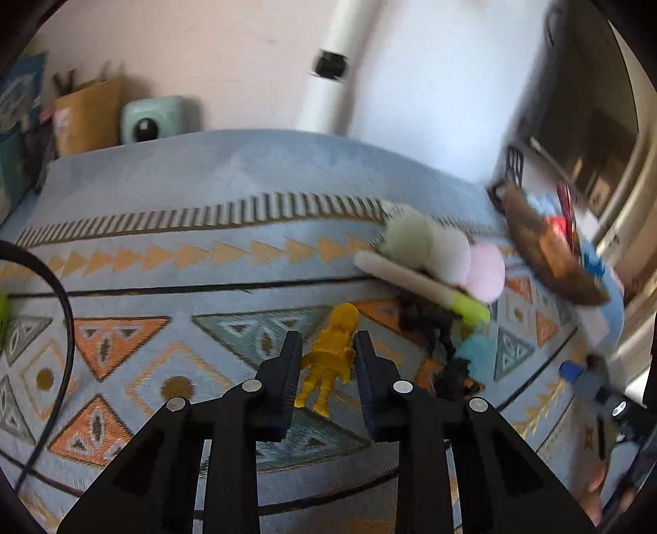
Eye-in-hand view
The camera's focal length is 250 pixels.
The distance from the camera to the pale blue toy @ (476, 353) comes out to five inches.
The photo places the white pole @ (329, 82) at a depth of eight inches.
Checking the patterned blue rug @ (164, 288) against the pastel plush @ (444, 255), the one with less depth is the patterned blue rug.
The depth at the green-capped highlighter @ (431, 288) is seven inches.
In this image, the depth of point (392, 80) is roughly eleven inches.
